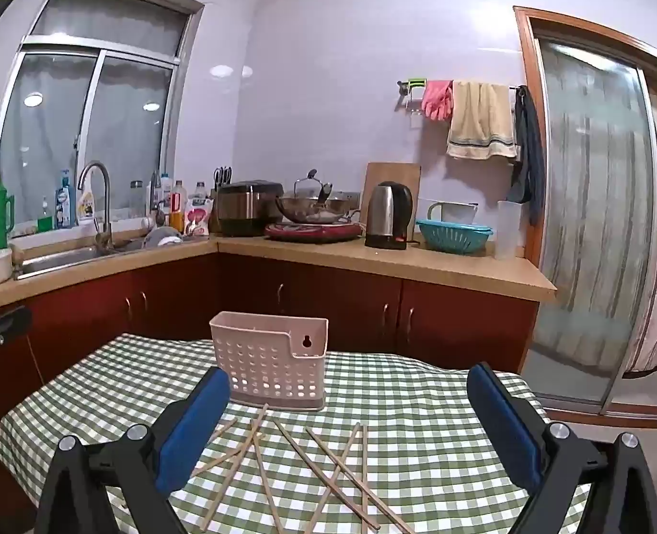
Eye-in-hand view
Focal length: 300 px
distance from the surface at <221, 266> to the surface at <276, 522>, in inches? 39.2 inches.
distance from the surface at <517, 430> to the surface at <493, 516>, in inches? 12.6 inches.
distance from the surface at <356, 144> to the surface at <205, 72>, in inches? 43.4 inches.
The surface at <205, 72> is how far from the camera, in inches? 56.1 inches.
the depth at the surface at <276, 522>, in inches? 9.1 inches.
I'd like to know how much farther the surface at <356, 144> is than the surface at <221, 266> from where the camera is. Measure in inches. 9.6 inches.
